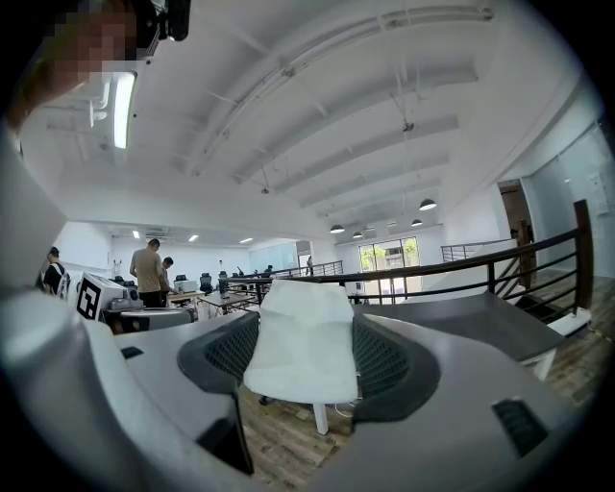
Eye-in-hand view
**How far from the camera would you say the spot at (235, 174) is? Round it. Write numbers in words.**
Three hundred thirty-six centimetres

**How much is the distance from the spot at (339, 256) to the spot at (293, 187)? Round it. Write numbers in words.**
Four hundred seventy-two centimetres

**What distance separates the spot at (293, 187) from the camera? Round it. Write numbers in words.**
Five hundred six centimetres

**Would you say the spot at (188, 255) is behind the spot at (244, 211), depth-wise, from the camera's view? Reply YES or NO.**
YES

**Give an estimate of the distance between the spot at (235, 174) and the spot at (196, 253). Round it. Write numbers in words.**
Five hundred thirteen centimetres

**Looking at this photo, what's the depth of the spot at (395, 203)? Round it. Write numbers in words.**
Six hundred eight centimetres

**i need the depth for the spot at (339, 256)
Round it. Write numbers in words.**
Eight hundred fourteen centimetres

